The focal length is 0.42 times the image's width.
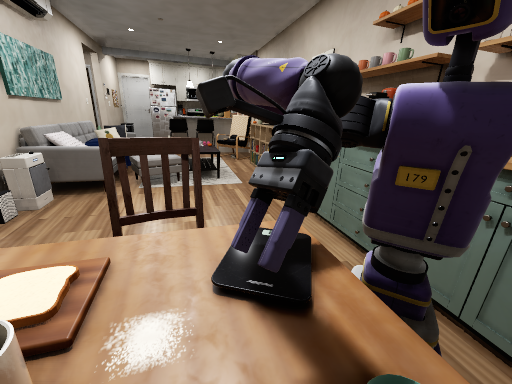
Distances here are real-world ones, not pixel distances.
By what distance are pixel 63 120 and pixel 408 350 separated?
190.70 inches

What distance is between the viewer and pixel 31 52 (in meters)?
2.877

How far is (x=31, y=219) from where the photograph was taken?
218.9 centimetres

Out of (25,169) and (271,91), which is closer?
(271,91)

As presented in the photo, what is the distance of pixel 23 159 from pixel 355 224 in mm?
3137

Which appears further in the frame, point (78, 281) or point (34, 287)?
point (78, 281)

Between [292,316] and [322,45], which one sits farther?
[322,45]

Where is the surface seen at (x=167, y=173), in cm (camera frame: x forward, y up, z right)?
(108.5, 8.8, -41.9)

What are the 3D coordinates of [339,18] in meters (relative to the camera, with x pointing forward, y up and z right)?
(2.668, 2.019, 0.972)

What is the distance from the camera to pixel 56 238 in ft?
6.209

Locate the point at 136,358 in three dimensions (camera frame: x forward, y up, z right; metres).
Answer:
(0.276, -0.201, -0.144)

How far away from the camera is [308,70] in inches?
8.86

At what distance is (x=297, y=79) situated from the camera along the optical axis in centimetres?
24.1

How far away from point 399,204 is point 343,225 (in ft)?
5.462

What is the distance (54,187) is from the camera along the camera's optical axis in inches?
121.06

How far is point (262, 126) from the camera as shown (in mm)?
4129

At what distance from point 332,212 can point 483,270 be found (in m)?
1.154

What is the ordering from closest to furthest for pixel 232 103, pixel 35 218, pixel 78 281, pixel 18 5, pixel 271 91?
pixel 232 103, pixel 271 91, pixel 78 281, pixel 35 218, pixel 18 5

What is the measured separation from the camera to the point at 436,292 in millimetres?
1284

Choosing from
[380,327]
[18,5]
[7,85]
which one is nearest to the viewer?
[380,327]

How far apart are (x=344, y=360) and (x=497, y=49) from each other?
1.888m

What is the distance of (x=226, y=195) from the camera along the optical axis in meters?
3.049

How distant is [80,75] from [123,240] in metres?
5.418
